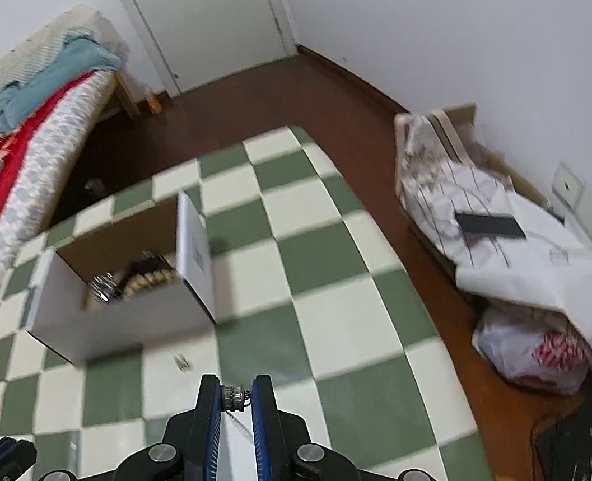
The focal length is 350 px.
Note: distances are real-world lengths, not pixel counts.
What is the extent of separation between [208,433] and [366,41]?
1546 millimetres

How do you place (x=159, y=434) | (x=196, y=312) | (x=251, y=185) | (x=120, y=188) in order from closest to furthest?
1. (x=159, y=434)
2. (x=196, y=312)
3. (x=251, y=185)
4. (x=120, y=188)

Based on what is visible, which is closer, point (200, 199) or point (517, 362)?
point (200, 199)

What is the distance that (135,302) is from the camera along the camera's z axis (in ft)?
0.846

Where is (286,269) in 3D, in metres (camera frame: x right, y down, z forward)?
(-0.009, 0.028, 0.334)

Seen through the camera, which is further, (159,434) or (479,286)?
(479,286)

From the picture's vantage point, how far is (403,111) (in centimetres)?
126.6

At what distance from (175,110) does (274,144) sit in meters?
1.754

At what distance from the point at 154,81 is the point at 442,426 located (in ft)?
7.970

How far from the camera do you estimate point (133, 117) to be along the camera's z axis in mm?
2085

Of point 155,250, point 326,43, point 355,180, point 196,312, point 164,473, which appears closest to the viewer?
point 164,473

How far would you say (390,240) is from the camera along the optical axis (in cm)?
92.6

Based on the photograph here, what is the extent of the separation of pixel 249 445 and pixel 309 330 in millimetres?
107

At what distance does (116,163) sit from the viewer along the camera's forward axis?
1648 mm

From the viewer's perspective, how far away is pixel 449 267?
70.7 centimetres

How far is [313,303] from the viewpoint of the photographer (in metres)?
0.301

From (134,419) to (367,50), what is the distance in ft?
5.011

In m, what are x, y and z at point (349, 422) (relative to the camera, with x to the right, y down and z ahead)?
(0.043, 0.129, 0.224)

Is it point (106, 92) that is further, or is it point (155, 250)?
point (106, 92)

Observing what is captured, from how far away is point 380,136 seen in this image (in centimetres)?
129.2

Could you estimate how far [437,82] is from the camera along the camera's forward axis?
37.80 inches

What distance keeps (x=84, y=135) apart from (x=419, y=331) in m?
1.271

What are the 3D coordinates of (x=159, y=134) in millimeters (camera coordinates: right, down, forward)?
(-722, -614, 1751)
